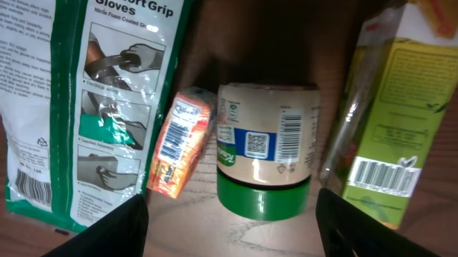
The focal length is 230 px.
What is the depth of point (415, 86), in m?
0.12
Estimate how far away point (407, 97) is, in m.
0.13
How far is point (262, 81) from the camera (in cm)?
18.6
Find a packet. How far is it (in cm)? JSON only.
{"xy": [187, 129], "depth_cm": 15.5}
